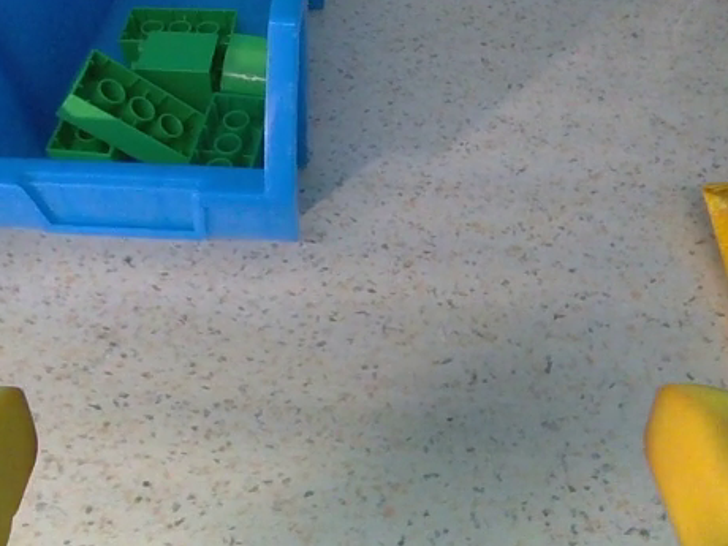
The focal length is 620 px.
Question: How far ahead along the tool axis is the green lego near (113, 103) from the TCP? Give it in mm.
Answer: 209

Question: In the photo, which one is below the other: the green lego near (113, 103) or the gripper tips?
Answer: the gripper tips

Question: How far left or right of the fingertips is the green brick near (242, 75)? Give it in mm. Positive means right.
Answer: -47

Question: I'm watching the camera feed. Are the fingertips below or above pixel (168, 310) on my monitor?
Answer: below

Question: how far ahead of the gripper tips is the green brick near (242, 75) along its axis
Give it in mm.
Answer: 250

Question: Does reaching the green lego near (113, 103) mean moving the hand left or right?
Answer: left

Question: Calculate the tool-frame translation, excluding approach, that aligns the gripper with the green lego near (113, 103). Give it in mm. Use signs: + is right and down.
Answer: [-103, 21]

